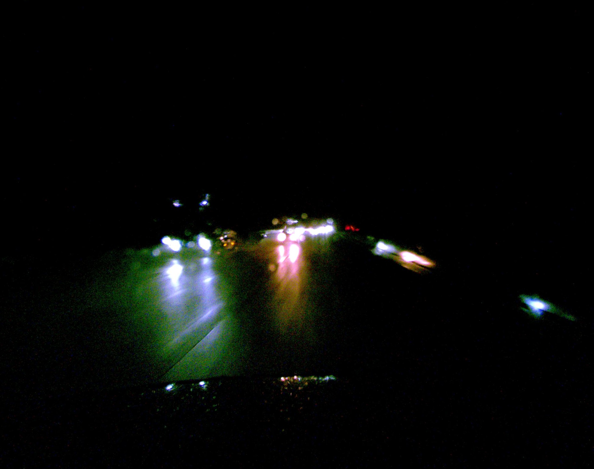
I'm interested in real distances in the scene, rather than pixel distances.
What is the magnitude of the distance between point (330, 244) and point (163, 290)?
19.0 metres

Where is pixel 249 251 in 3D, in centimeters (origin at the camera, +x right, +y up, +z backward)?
(-344, -125, -2108)

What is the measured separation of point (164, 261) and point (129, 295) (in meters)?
9.23

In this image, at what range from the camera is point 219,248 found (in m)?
18.9

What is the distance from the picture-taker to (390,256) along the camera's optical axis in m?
12.4

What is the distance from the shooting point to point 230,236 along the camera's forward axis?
68.4 feet

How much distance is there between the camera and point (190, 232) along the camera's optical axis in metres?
17.8

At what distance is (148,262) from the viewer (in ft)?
54.7

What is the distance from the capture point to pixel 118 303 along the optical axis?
23.9 feet

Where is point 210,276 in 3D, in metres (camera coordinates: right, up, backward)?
(-3.04, -1.50, -10.47)

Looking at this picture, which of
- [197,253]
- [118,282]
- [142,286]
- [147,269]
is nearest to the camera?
[142,286]

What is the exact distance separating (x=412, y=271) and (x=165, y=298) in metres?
7.35

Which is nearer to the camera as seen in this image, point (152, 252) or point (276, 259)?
point (276, 259)

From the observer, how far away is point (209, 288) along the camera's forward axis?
8.63 m

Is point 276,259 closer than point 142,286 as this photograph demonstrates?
No

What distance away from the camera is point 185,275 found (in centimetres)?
1127

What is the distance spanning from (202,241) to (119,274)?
18.9 ft

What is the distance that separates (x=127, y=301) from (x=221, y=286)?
236 cm

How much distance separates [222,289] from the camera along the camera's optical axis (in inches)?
322

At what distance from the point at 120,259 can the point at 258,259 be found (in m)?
9.50

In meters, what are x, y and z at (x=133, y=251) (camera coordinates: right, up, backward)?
(-13.04, -1.35, -24.06)

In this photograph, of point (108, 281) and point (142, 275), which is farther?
point (142, 275)

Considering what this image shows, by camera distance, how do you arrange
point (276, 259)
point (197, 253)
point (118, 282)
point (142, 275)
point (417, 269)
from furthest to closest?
point (197, 253), point (276, 259), point (142, 275), point (118, 282), point (417, 269)
